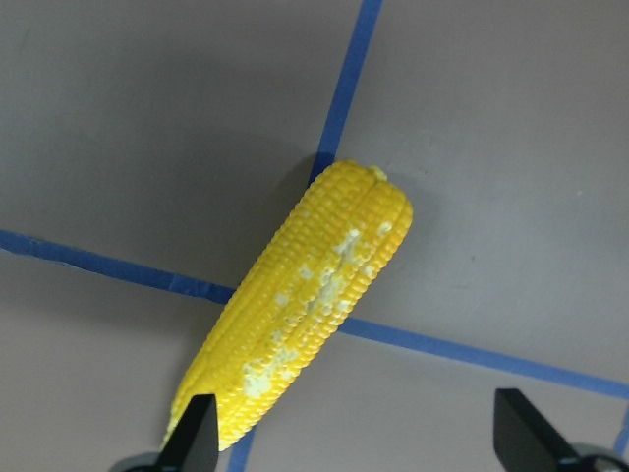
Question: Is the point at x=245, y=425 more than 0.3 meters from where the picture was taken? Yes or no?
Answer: no

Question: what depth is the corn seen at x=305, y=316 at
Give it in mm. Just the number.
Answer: 204

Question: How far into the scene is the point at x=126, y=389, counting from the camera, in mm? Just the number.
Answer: 247

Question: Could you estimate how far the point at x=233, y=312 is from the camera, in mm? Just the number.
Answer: 213

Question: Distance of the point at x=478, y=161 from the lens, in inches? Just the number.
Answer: 10.0

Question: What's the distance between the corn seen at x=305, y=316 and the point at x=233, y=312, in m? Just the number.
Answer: 0.035

